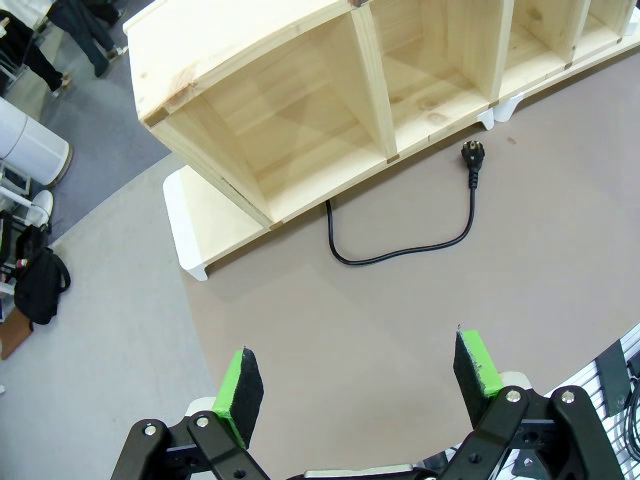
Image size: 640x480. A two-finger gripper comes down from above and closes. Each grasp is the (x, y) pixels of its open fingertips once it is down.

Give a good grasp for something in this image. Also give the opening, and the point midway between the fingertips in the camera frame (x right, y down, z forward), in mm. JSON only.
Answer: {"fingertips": [[457, 165], [488, 159]], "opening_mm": 52, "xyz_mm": [237, -128, 517]}

